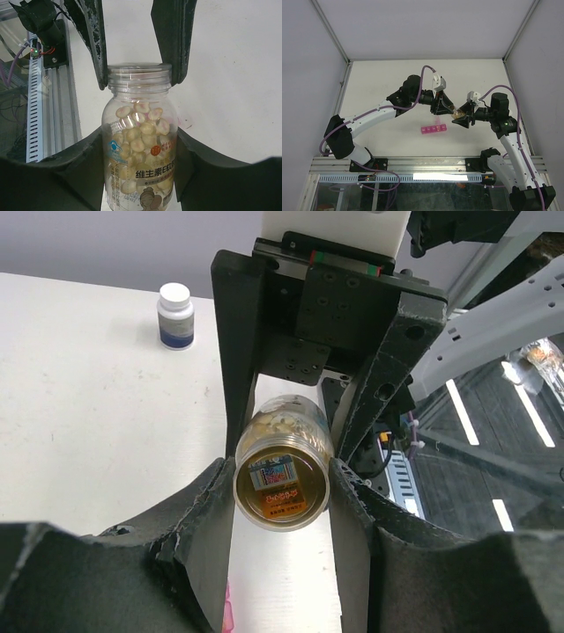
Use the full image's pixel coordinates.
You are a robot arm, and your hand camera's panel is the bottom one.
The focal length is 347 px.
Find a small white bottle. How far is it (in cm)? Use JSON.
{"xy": [177, 315], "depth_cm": 46.8}
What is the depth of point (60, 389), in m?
0.443
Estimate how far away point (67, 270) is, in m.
0.572
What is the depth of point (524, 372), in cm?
68.9
